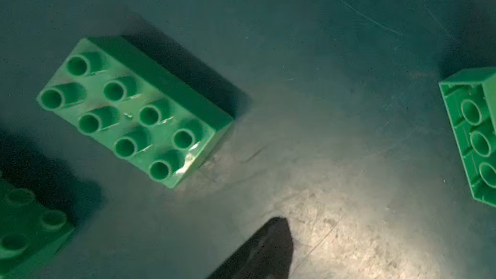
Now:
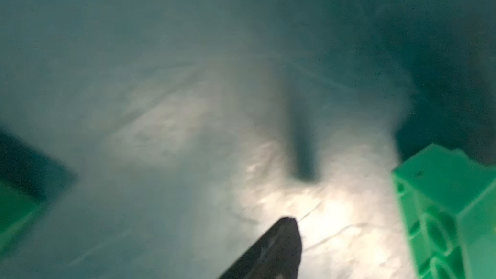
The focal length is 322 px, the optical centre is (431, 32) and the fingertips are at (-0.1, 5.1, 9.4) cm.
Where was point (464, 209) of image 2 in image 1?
[486, 79]
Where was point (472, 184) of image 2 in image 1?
[489, 70]
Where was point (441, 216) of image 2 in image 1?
[473, 92]
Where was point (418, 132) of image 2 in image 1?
[453, 61]
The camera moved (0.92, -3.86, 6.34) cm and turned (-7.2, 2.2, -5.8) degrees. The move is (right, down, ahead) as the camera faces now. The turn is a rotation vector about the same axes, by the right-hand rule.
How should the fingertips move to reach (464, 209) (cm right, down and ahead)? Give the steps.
In image 1: (486, 79)
Lens distortion: small
Without the rotation = (486, 79) rotated by (7.2, -2.2, 5.8) degrees = (470, 43)
Disparity in y = 43 - 209 = -166 px
Pixels from centre = 43 - 32 = 11 px
Depth = (focal length * move down - pixels from centre * move ahead) / disparity = (322 * (-3.86) - 11 * 6.34) / (-166) = (-1242.92 - 69.74) / (-166) = -1312.66 / (-166) = 7.9 cm
Right of the camera ≈ 0.8 cm
Down from the camera ≈ 4.0 cm
Offset = (right, down, depth) - fingertips = (0.8, 4.0, 7.9) - (-0.1, 5.1, 9.4) = (0.9, -1.1, -1.5) cm
If I closed now, would that point be between the fingertips? maybe
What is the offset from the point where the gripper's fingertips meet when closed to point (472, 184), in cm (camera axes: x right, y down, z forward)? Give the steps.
In image 1: (489, 70)
Lens distortion: small
Without the rotation = (489, 70) rotated by (7.2, -2.2, 5.8) degrees = (474, 34)
Disparity in y = 34 - 184 = -150 px
Pixels from centre = 34 - 32 = 2 px
Depth = (focal length * move down - pixels from centre * move ahead) / disparity = (322 * (-3.86) - 2 * 6.34) / (-150) = (-1242.92 - 12.68) / (-150) = -1255.6 / (-150) = 8.4 cm
Right of the camera ≈ 1.1 cm
Down from the camera ≈ 3.7 cm
Offset = (right, down, depth) - fingertips = (1.1, 3.7, 8.4) - (-0.1, 5.1, 9.4) = (1.2, -1.4, -1.0) cm
If I closed now, would that point be between the fingertips? maybe
